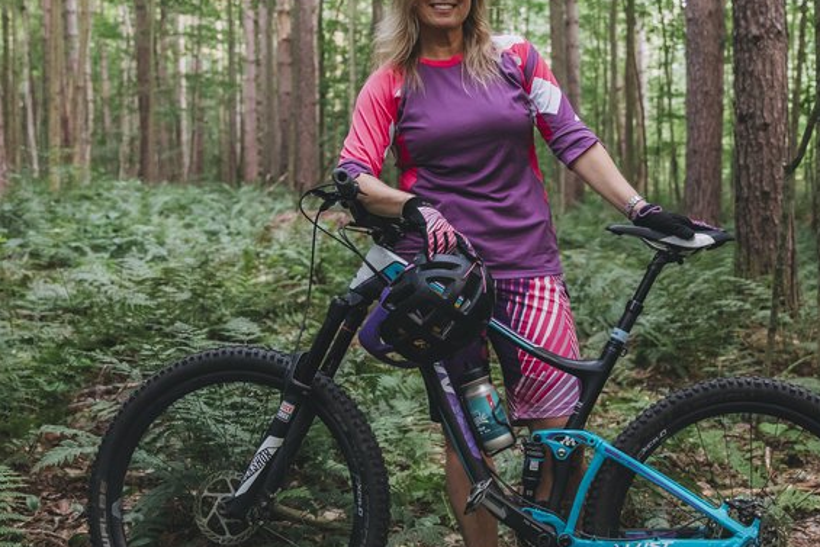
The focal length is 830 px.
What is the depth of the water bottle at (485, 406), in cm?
284.8
